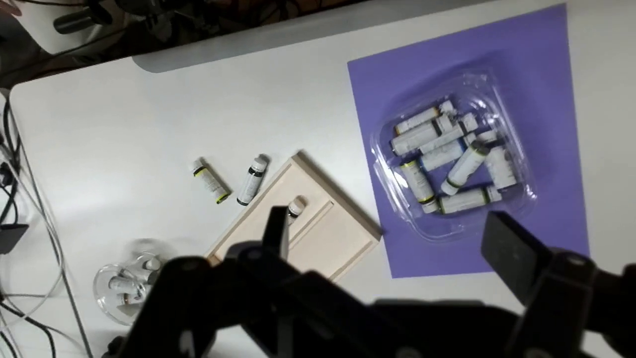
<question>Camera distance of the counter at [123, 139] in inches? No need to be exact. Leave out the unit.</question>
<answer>25</answer>
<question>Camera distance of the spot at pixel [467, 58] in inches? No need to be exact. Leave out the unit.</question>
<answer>18</answer>
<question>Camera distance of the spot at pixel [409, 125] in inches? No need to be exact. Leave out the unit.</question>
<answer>19</answer>
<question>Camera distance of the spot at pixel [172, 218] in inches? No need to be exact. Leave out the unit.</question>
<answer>26</answer>
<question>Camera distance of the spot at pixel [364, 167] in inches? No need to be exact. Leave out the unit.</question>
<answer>21</answer>
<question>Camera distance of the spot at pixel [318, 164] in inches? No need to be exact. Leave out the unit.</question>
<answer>22</answer>
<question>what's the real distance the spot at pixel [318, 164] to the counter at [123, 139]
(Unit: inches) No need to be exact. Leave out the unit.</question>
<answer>14</answer>
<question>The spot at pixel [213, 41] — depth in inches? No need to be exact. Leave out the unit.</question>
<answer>22</answer>
